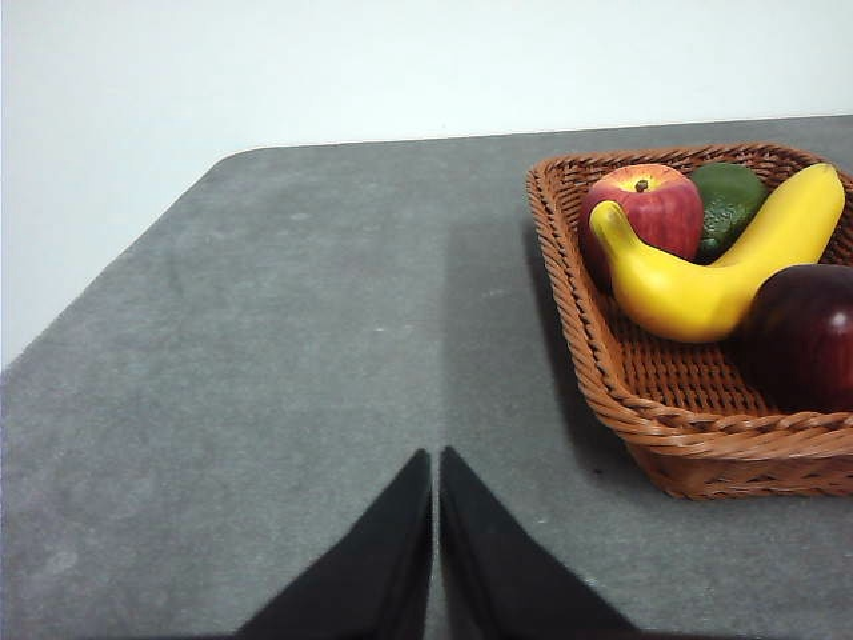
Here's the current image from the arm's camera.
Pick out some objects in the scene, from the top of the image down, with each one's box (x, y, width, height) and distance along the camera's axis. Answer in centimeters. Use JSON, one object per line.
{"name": "brown wicker basket", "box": [526, 143, 327, 356], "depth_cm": 20.6}
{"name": "green avocado", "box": [690, 161, 79, 103], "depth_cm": 36.5}
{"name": "yellow banana", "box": [589, 163, 256, 180], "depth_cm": 28.7}
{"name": "red apple", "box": [578, 164, 126, 128], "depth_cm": 33.1}

